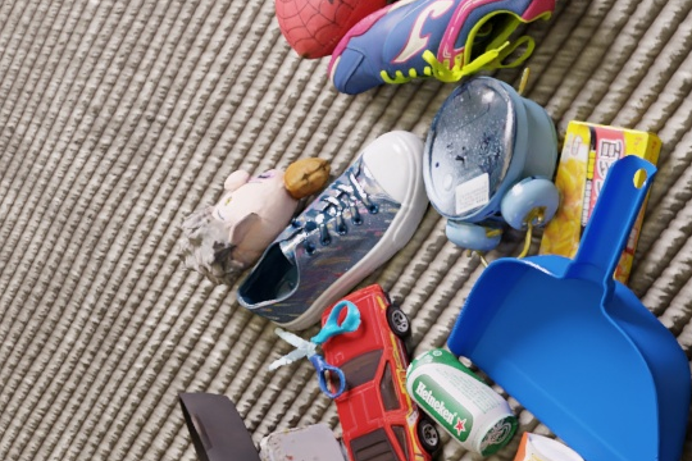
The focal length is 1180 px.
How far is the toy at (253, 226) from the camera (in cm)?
111.3
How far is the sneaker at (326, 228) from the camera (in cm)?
106.8
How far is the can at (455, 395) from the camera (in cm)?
100.2
